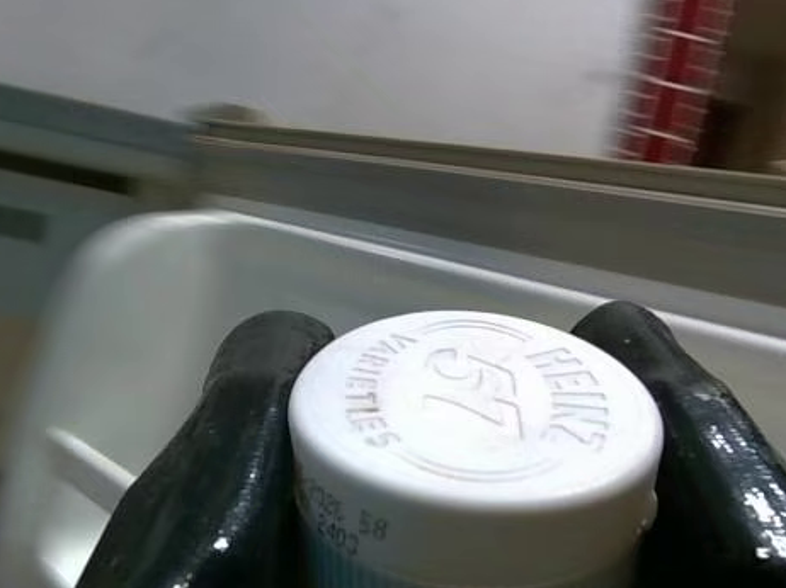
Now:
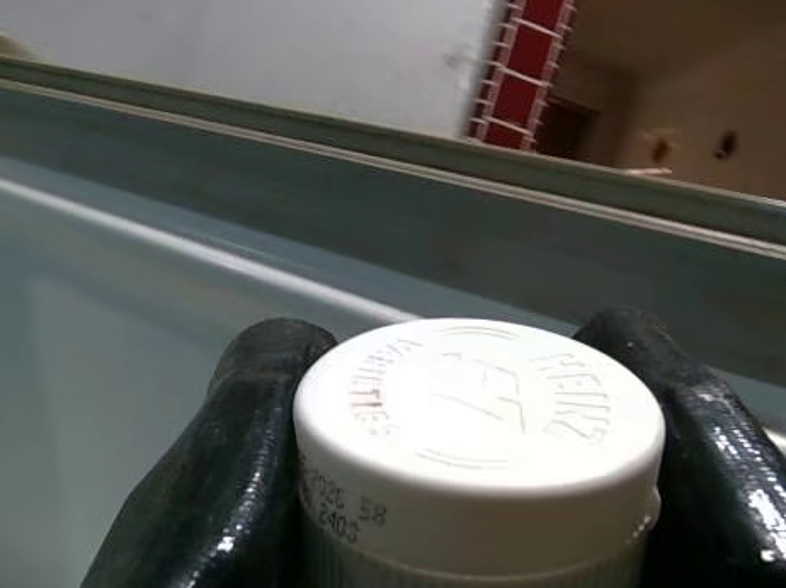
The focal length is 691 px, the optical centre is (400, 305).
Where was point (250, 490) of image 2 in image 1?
on the gripper
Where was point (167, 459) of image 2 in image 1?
on the gripper
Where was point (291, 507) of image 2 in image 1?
on the gripper
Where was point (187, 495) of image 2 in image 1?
on the gripper
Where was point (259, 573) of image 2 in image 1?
on the gripper
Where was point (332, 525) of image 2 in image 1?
on the gripper
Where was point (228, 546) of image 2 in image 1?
on the gripper
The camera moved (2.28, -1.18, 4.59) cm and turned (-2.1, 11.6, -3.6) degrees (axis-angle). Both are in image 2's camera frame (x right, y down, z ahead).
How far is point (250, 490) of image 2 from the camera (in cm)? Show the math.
In image 1: it moves with the camera, so can't triangulate
Depth ≈ 5.9 cm
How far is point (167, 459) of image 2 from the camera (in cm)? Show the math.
In image 1: it moves with the camera, so can't triangulate
Depth ≈ 6.5 cm
